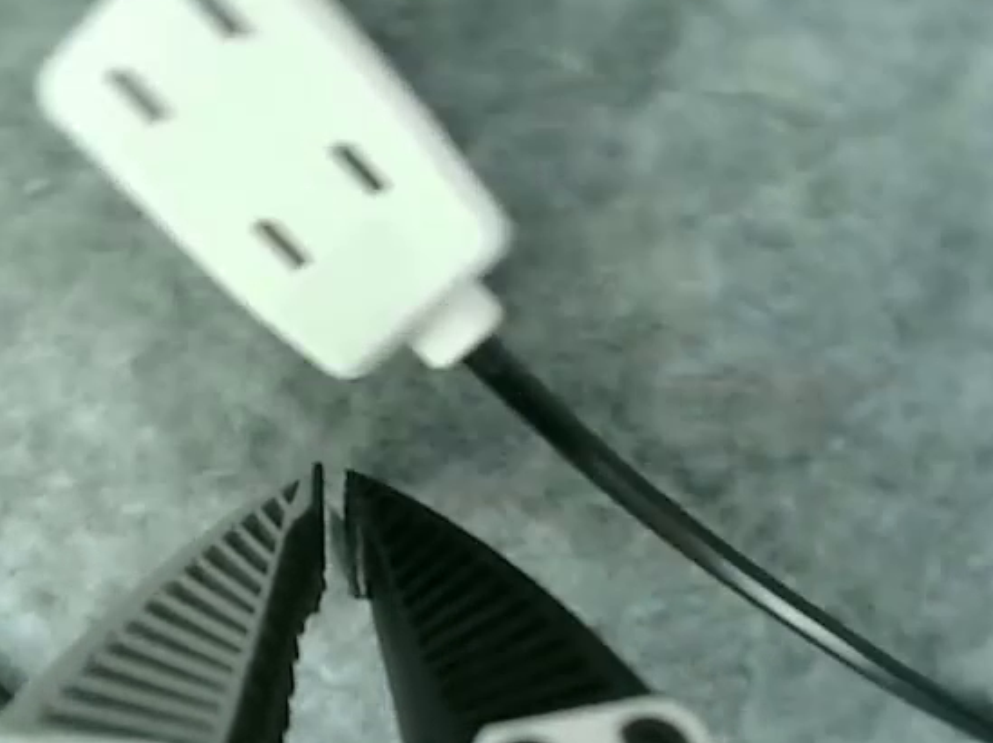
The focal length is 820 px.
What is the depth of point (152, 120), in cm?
8.2
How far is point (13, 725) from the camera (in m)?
0.08
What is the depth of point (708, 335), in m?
0.11
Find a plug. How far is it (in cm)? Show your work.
Location: (216, 82)
Endpoints: (197, 260), (390, 67)
Size in the image = √((390 - 197)² + (260 - 67)²) = 273 px
Physical size ≈ 2.8 cm
Depth = focal length · physical size / size in the image = 820 · 2.8 / 273 = 8.4 cm
